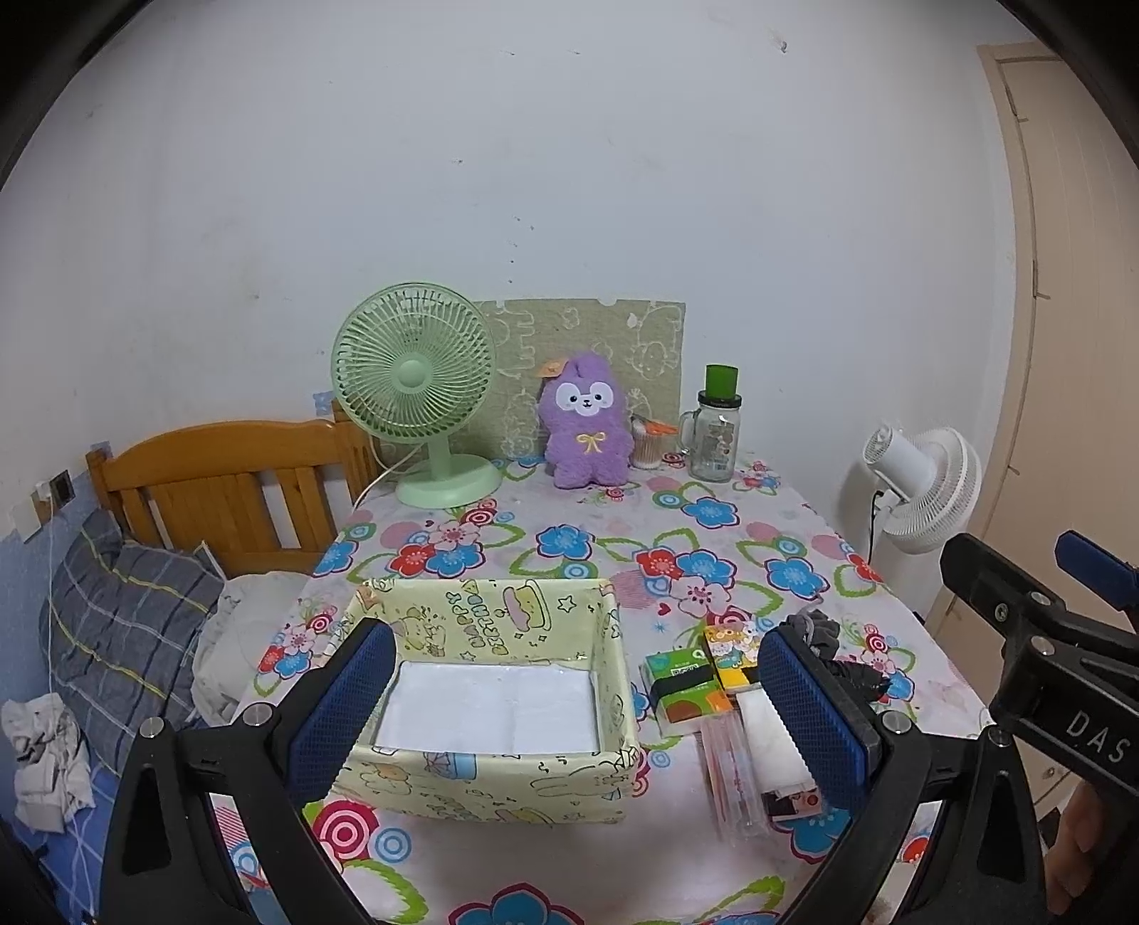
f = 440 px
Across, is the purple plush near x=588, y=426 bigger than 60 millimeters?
yes

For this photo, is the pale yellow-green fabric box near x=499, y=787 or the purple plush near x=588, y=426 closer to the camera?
pale yellow-green fabric box

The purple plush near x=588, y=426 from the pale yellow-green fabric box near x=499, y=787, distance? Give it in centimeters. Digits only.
55.3

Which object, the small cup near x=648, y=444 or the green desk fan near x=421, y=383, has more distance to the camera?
small cup

